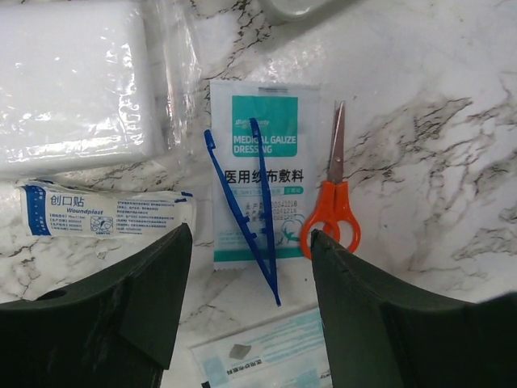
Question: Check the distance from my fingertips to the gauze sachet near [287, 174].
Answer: 4.8 cm, roughly.

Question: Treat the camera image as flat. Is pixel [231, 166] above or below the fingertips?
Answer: Pixel [231, 166] appears above the fingertips in the camera image.

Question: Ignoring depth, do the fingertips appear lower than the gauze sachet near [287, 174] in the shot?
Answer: Yes.

